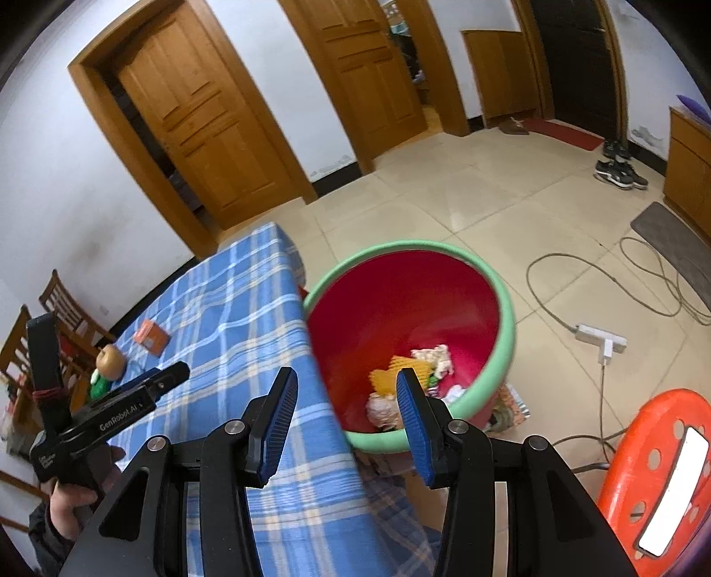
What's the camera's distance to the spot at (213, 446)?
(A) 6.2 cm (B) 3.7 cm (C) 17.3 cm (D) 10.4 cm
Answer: (A) 6.2 cm
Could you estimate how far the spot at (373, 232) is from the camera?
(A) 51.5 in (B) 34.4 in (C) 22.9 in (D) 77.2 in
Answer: (A) 51.5 in
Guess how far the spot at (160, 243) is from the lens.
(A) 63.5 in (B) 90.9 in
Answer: (A) 63.5 in
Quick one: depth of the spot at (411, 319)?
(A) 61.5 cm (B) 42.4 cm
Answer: (B) 42.4 cm
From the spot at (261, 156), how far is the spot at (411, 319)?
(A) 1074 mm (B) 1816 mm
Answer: (B) 1816 mm
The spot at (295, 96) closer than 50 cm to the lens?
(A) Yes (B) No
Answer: (B) No
